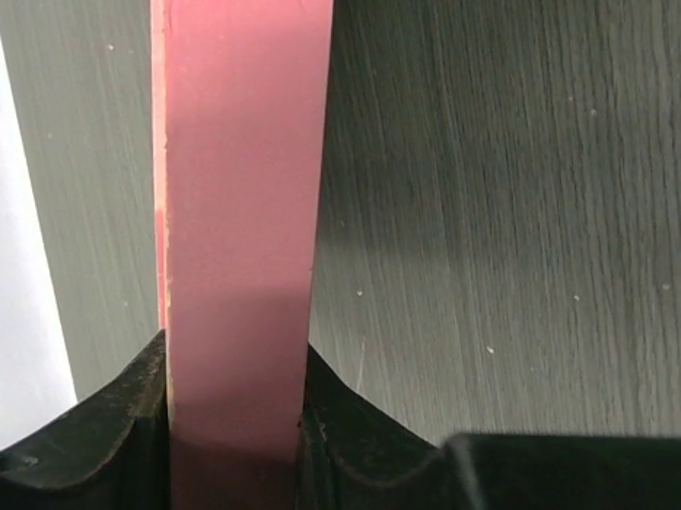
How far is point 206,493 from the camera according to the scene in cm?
9.9

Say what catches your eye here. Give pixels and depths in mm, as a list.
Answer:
- pink strip (244,136): 82 mm

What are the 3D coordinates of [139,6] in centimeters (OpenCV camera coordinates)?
(-13.3, -16.4, 40.3)

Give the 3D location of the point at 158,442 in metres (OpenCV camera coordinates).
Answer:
(-0.030, 0.031, 0.100)

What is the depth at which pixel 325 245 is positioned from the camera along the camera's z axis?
0.334 m

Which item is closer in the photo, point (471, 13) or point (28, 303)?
point (471, 13)

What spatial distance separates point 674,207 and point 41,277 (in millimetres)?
574

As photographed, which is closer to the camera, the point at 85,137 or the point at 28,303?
the point at 85,137

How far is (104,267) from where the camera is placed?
0.516m

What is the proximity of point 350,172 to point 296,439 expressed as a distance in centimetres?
22.4

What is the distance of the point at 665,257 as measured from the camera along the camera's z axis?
22.9 centimetres

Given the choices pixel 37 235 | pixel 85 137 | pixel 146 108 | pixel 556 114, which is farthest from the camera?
pixel 37 235

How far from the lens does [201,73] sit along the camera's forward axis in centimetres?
7.9

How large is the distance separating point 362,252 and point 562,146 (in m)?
0.109

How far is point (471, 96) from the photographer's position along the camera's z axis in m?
0.262

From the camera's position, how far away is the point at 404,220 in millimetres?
297

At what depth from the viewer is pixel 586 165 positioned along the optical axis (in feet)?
0.785

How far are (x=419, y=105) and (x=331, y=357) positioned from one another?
14.4 cm
